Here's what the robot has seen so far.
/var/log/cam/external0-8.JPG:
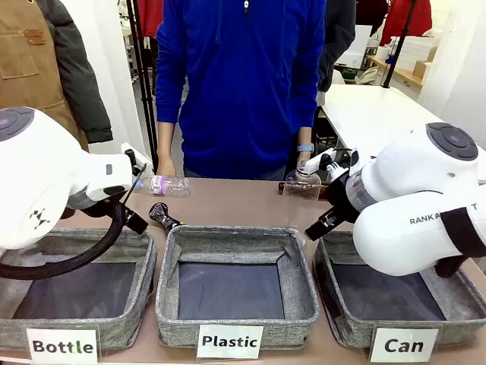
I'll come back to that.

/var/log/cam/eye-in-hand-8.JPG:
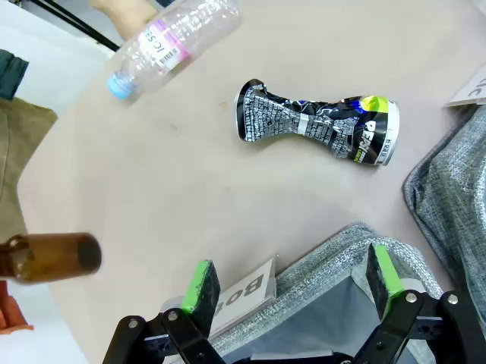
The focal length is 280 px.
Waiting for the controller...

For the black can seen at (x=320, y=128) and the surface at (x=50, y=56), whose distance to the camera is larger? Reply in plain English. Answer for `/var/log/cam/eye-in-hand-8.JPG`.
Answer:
The surface at (x=50, y=56) is farther.
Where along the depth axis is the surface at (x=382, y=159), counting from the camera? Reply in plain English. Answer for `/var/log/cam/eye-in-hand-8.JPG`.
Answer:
Around 18.8 centimeters.
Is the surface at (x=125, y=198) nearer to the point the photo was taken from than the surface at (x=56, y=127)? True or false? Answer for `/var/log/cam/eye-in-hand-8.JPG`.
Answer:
True
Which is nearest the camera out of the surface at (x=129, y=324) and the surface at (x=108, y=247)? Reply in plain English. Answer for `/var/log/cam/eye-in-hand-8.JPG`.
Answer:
The surface at (x=129, y=324), it seems.
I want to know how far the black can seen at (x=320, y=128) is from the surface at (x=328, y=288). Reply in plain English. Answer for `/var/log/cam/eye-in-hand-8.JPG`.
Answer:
Straight line: 13.1 centimeters.
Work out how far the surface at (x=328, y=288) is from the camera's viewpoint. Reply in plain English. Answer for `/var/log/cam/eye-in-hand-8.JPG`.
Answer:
21.5 centimeters or so.
